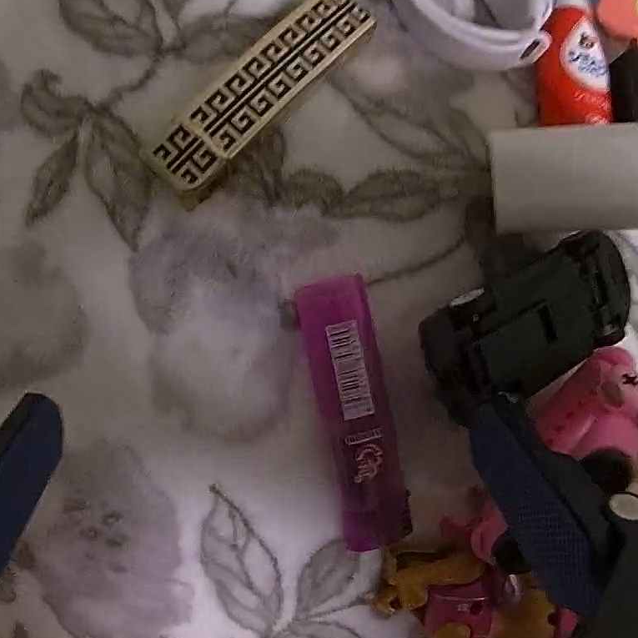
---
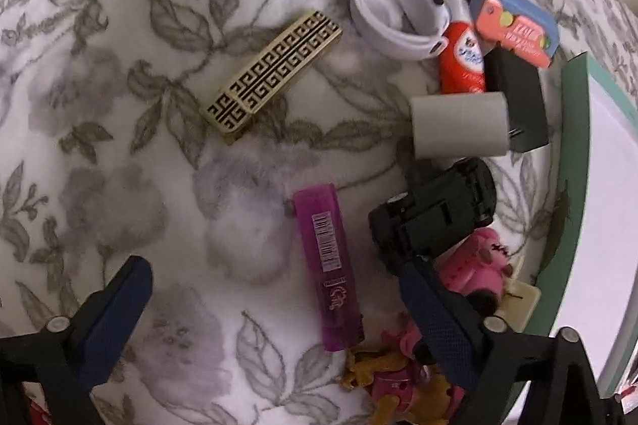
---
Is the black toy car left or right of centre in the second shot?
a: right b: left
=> a
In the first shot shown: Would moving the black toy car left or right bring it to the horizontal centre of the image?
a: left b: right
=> a
